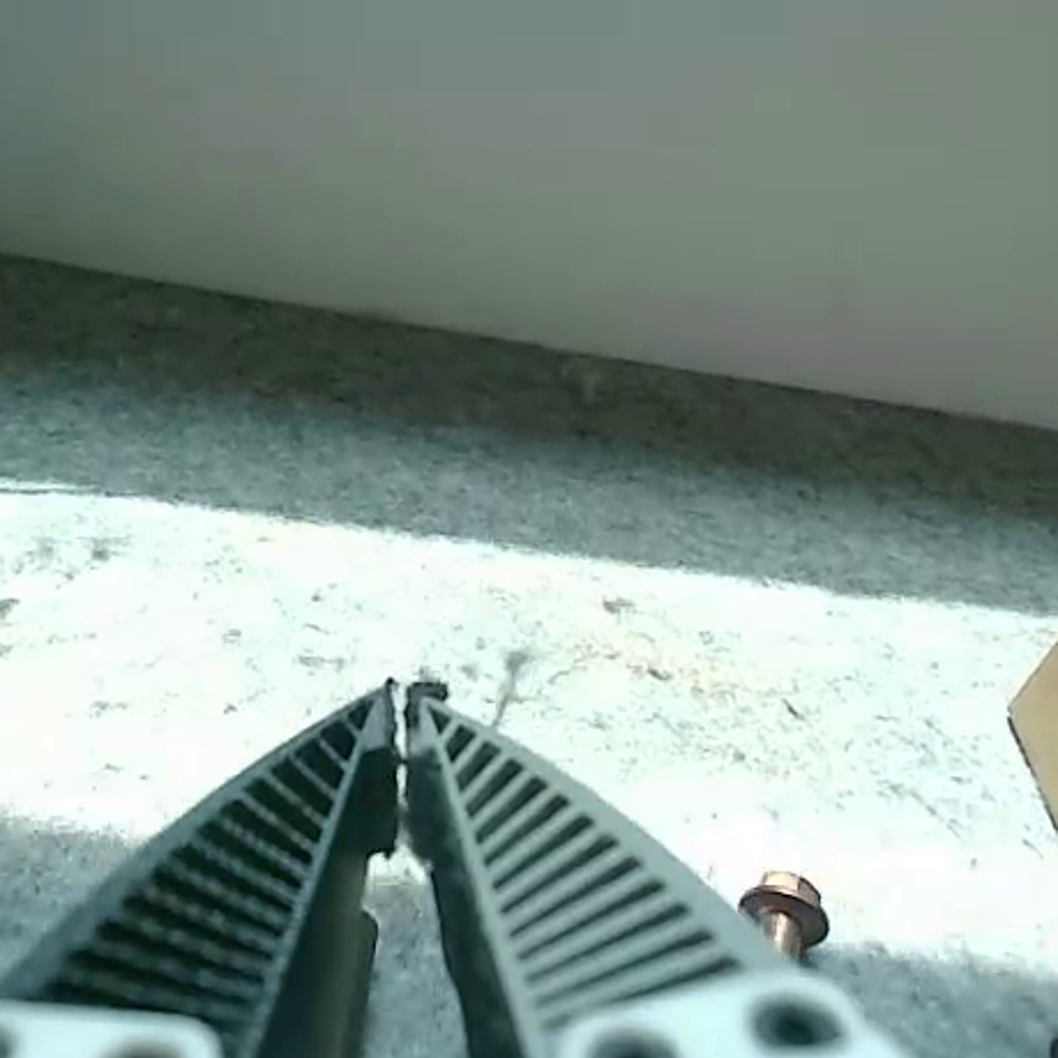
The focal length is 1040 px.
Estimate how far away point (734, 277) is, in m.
0.458
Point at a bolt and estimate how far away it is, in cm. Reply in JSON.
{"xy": [784, 904], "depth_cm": 24.2}
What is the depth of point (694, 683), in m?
0.315
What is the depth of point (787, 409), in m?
0.474
